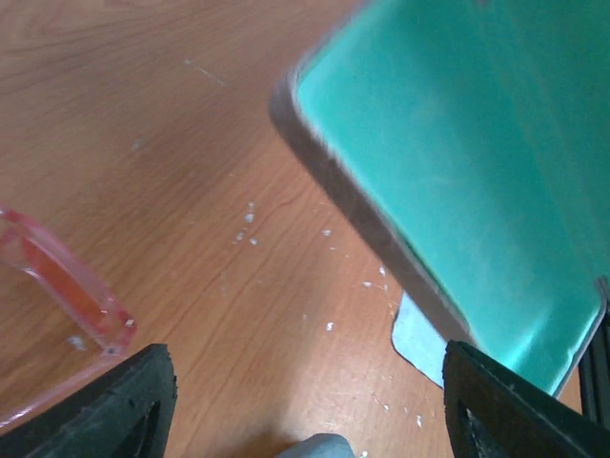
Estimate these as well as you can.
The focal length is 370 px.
### Ranking the sunglasses located at <59, 291> and the point at <91, 18> by distance from the camera, which comes out farther?
point at <91, 18>

### Check which of the point at <249, 140> and the point at <270, 294> is farther from the camera.
point at <249, 140>

### Is the point at <476, 442> further away from the camera than the point at <52, 71>? True or false?
False.

### Which is nearer to us in this shot, the point at <301, 426> or the point at <300, 31>?
point at <301, 426>

### Compute the norm of the vector from the point at <301, 426> to the sunglasses located at <59, 291>. Use mm. Just the number.
137

